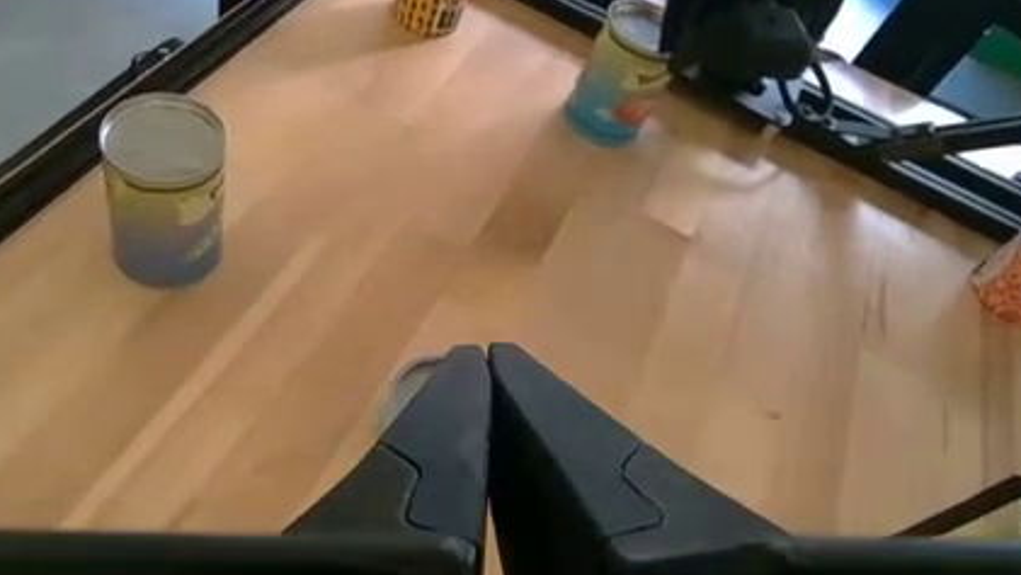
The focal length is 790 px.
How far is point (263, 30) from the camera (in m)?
0.65
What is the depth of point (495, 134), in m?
0.64
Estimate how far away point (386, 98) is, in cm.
63.8
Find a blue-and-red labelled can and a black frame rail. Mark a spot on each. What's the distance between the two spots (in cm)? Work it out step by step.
Blue-and-red labelled can: pixel (163, 129), depth ≈ 43.4 cm
Black frame rail: pixel (976, 197), depth ≈ 71.3 cm
Difference across the image ≈ 65.8 cm
Depth difference = 71.3 - 43.4 = 27.9 cm
Straight-line distance = sqrt(difference across the image^2 + depth difference^2) = sqrt(65.8^2 + 27.9^2) = 71.5 cm
